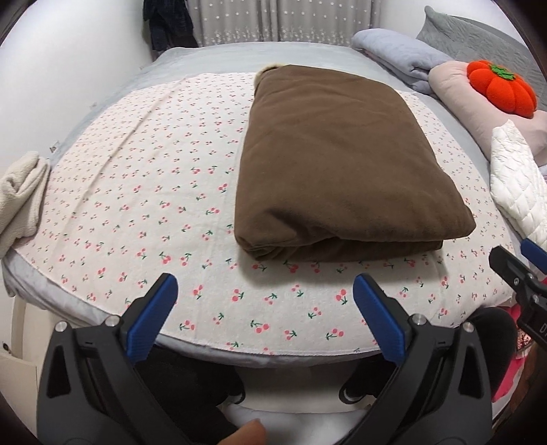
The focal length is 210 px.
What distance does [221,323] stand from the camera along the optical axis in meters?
0.198

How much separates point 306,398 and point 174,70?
4.876 feet

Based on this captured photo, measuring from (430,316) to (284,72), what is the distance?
0.444 m

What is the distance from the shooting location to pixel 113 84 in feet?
4.377

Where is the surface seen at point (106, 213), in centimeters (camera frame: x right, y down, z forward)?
(-27.2, -0.9, 28.6)

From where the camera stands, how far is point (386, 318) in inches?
2.78

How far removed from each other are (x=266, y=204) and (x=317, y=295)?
4.38 inches

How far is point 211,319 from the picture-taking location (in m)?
0.200

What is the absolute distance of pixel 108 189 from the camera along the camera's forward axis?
1.052ft

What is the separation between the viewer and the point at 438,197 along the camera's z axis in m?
0.174

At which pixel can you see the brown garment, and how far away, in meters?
(335, 154), 0.205 meters

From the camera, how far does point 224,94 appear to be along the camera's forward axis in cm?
51.5

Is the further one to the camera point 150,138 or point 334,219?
point 150,138

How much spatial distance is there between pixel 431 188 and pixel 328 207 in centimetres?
13.1

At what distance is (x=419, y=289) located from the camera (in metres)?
0.202

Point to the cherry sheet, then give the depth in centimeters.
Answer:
(144, 192), 30.8 centimeters

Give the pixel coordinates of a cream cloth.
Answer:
[21,192]

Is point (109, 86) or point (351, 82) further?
point (109, 86)

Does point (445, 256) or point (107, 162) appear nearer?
point (445, 256)

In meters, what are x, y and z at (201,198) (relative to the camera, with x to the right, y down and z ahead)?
(-0.093, -0.030, 0.294)
